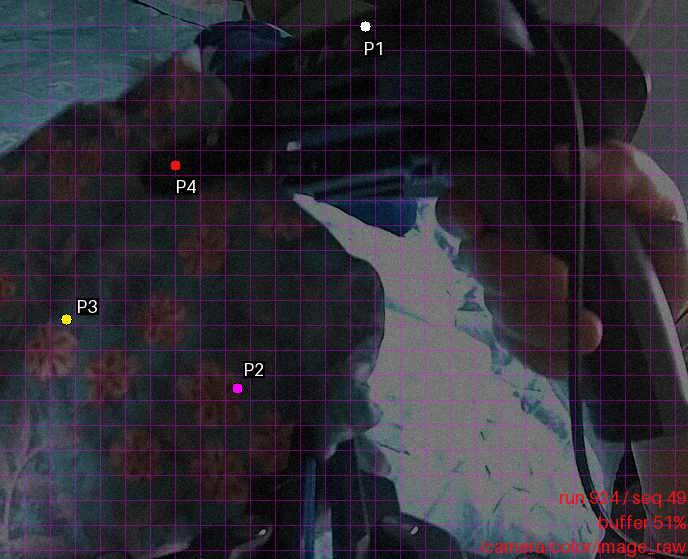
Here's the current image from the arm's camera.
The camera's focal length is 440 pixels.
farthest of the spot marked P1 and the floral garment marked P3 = floral garment marked P3
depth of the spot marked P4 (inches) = 6
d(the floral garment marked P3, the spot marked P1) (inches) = 5
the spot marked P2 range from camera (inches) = 6
